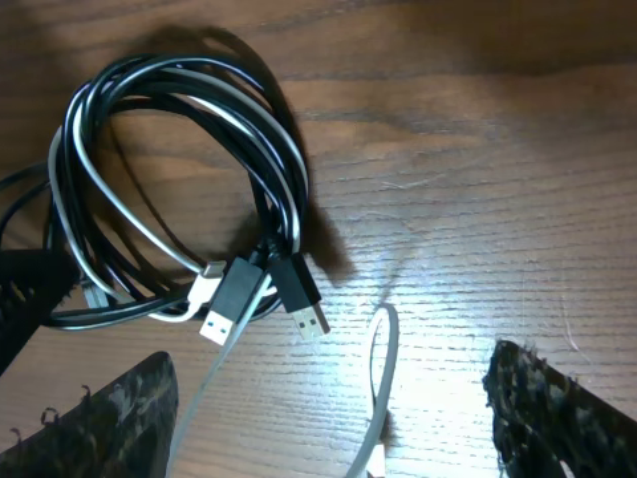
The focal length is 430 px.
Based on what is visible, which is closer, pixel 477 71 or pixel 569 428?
pixel 569 428

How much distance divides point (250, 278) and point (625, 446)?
131 millimetres

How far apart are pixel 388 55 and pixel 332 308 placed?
105 millimetres

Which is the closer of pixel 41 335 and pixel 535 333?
pixel 535 333

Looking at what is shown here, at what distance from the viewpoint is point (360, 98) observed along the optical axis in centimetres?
16.1

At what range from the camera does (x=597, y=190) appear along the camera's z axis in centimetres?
14.6

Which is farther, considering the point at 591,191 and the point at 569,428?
the point at 591,191

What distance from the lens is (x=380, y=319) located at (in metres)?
0.184

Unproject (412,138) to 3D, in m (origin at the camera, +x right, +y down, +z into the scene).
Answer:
(0.035, -0.037, 0.160)

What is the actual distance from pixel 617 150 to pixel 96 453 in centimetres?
16.4

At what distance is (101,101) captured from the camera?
175 mm

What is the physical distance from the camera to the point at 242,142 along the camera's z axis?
17.0cm

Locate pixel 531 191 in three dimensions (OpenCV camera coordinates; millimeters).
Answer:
(76, -17, 152)

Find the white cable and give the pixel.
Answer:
[388,357]

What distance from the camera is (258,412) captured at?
21.9 centimetres

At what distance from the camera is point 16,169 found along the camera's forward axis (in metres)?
0.223

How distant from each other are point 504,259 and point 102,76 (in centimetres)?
17.2

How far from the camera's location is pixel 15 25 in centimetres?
19.9
